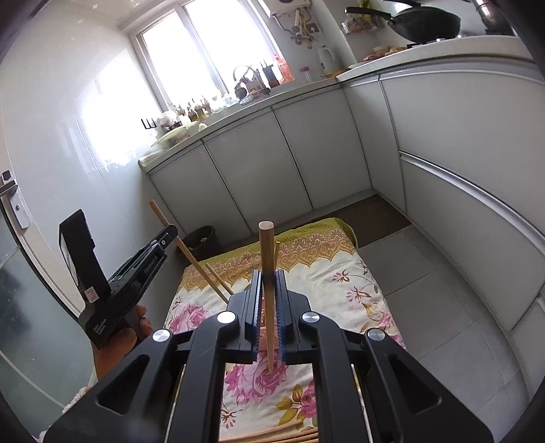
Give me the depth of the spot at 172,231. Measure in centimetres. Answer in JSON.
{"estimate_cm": 25.8}

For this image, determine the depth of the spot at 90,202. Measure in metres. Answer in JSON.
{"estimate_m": 0.625}

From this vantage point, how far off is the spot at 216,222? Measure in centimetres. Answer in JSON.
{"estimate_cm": 126.4}

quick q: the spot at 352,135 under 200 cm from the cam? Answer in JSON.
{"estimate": true}

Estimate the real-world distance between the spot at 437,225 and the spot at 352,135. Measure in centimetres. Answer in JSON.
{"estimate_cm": 67.5}

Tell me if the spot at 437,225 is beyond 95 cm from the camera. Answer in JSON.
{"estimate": false}

